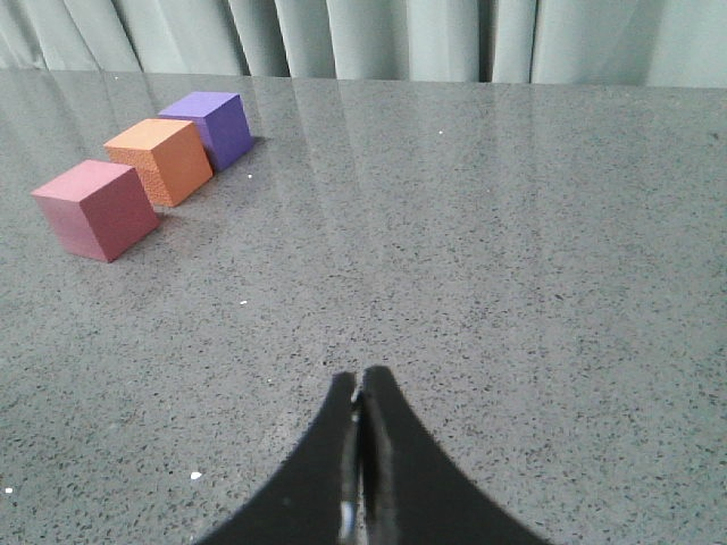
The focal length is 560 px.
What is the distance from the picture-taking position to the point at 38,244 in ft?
1.662

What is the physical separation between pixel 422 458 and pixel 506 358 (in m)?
0.255

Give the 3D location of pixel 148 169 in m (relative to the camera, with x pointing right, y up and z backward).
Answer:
(-0.191, 0.081, -0.507)

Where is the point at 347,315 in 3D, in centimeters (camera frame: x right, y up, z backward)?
(-0.9, -3.7, -37.1)

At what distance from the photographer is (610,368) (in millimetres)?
307

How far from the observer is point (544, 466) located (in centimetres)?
26.7

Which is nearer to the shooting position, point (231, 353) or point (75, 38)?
point (231, 353)

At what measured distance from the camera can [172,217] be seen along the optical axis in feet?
1.681

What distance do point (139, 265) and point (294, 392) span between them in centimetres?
20.6

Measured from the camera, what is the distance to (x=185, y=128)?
524mm

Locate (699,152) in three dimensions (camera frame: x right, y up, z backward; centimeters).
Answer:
(28.4, 8.9, -47.2)

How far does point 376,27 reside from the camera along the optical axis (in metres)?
0.718

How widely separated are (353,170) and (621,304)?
27.8cm

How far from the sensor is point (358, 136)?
59.6cm

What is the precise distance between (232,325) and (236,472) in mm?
115

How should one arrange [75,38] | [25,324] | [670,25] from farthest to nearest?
[75,38] > [670,25] > [25,324]

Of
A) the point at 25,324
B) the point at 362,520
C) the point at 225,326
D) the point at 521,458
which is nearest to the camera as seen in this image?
the point at 362,520

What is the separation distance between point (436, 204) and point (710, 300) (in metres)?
0.206

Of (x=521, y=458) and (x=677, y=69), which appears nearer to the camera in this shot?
(x=521, y=458)

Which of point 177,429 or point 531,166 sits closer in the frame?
point 177,429

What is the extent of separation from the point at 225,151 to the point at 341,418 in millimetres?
518

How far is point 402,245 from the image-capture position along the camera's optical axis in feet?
1.396

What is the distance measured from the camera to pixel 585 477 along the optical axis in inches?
10.22
